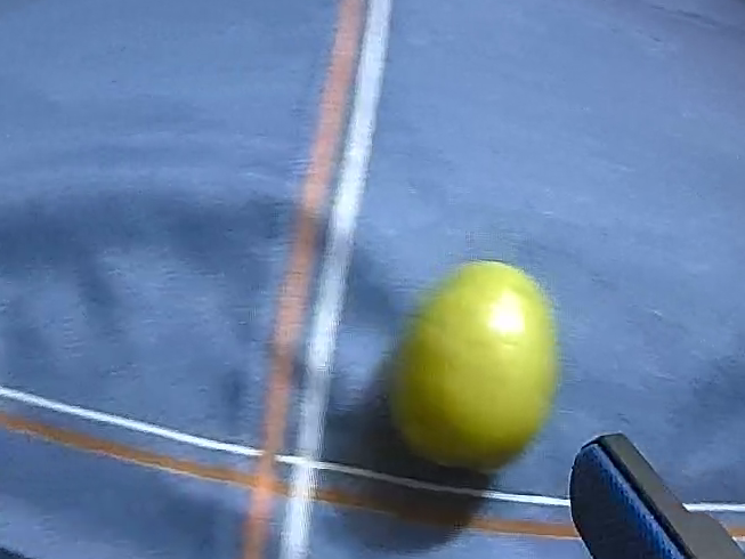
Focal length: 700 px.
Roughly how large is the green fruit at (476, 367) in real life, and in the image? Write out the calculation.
Physical size ≈ 4.7 cm
Edge pixels: (453, 465), (501, 263)
Apparent size = √((501 − 453)² + (465 − 263)²) = 208 px
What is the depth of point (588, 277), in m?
0.184
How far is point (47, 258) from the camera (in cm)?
19.5
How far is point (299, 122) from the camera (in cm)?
21.1
